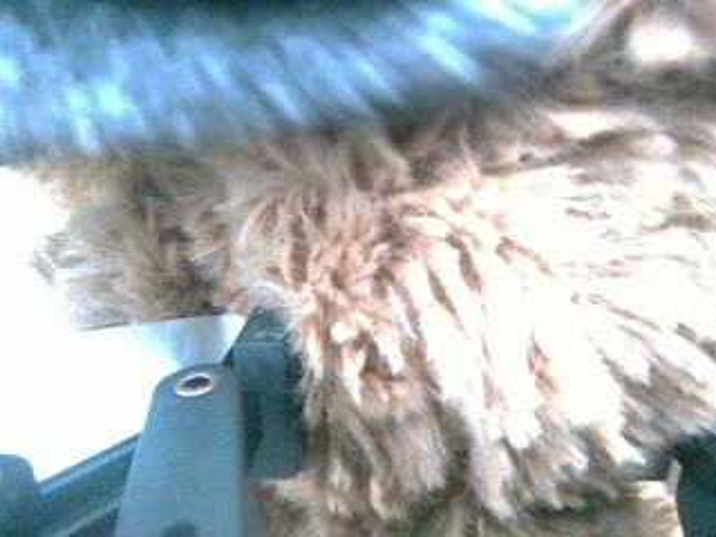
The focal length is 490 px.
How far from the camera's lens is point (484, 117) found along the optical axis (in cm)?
7.6

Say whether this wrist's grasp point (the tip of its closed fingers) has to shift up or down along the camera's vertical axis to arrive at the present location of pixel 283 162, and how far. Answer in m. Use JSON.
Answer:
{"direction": "up", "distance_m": 0.024}

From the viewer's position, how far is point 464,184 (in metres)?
0.076

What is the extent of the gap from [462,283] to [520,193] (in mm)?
17

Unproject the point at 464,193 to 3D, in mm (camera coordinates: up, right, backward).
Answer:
(12, 17, -75)

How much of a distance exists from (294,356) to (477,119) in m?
0.049

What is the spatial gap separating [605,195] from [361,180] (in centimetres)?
3.8

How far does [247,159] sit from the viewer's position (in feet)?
0.282

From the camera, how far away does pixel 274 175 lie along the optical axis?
8.4 cm

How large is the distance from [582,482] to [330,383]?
0.042m

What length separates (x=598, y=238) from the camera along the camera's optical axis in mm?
71

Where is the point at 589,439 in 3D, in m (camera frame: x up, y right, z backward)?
(-0.025, 0.034, -0.068)

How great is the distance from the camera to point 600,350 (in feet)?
0.220

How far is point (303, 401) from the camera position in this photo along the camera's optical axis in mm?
84

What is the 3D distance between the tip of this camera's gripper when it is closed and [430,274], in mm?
37

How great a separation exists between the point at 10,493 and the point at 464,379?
2.37 inches

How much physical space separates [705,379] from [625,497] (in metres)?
0.024

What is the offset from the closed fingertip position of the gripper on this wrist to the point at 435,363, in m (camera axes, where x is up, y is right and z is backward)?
(-0.008, -0.007, 0.039)

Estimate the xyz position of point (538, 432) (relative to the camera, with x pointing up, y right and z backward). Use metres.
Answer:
(-0.024, 0.026, -0.068)

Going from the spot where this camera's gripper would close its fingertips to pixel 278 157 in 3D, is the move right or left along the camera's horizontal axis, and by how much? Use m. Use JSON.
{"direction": "left", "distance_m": 0.032}

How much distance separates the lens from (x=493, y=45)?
7.1 centimetres

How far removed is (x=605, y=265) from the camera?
7.0 centimetres
